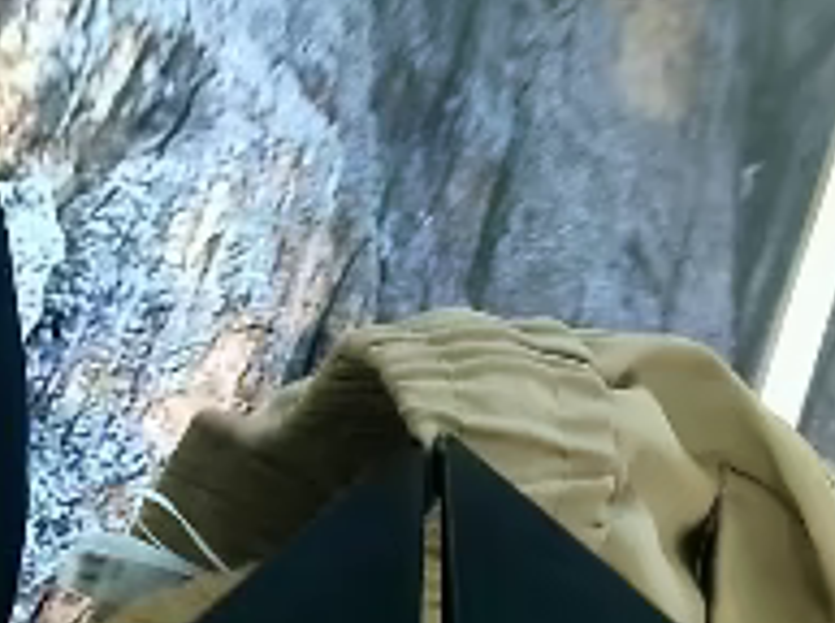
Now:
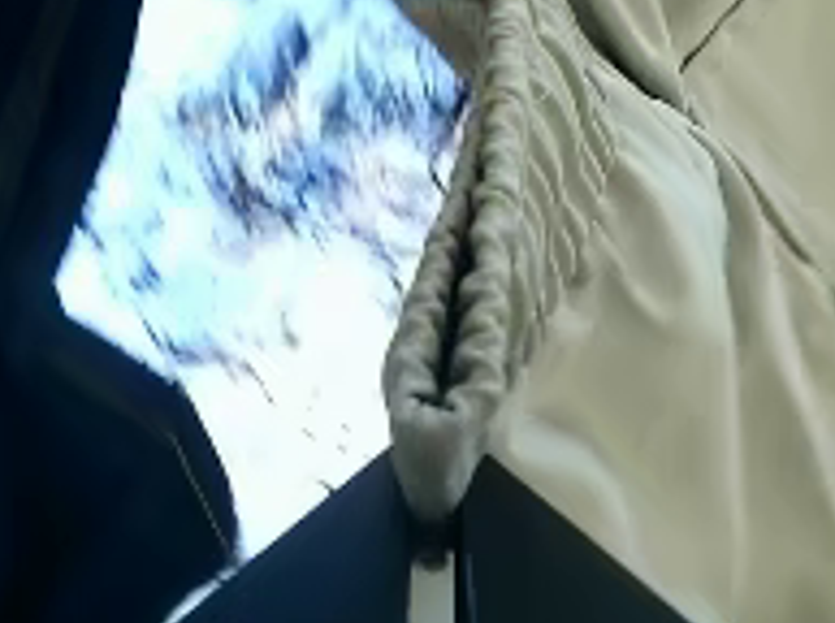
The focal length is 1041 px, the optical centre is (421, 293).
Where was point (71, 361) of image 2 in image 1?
out of view
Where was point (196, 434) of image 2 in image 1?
out of view
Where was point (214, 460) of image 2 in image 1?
out of view
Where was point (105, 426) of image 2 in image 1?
out of view
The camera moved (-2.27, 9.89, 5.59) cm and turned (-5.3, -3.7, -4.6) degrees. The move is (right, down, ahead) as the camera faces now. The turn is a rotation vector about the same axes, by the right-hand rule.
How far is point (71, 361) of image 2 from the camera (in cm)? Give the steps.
In image 1: out of view, so can't triangulate
Depth ≈ 28.9 cm
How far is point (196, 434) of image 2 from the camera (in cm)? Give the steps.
In image 1: out of view, so can't triangulate
Depth ≈ 30.3 cm
